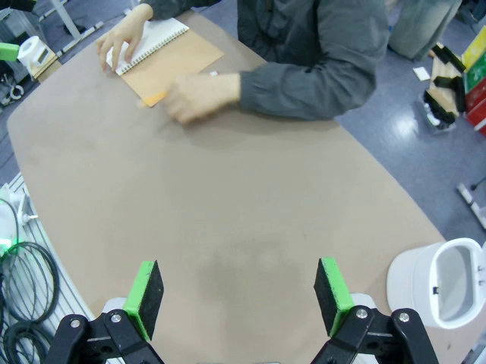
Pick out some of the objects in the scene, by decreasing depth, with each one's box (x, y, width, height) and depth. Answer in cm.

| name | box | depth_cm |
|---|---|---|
| white tape roll | [17, 36, 32, 37] | 124.1 |
| spiral notebook | [116, 18, 108, 89] | 57.9 |
| white plastic container | [387, 238, 99, 91] | 38.3 |

